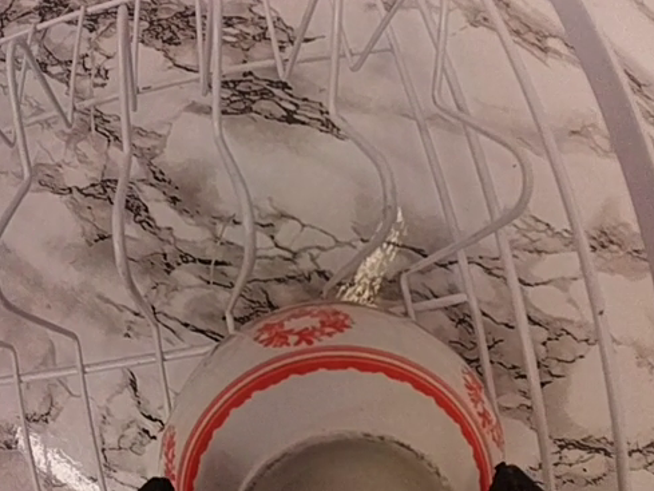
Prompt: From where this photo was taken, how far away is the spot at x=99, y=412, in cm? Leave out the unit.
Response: 16.4

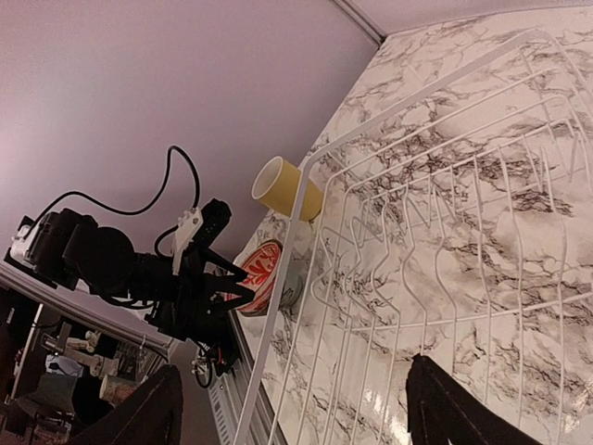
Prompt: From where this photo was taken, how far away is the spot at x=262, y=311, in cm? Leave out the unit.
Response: 43.4

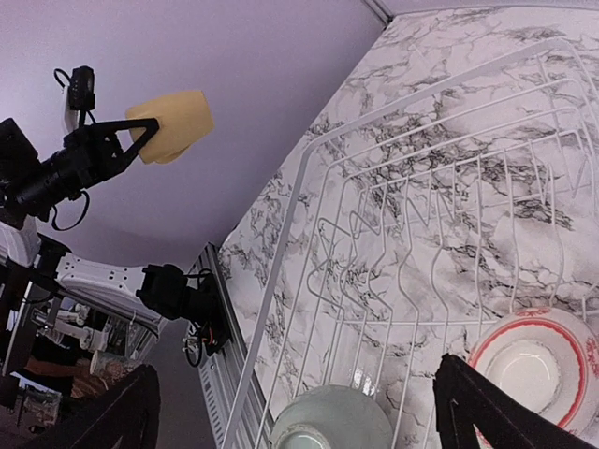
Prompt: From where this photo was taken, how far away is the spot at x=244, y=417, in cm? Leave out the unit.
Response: 40.1

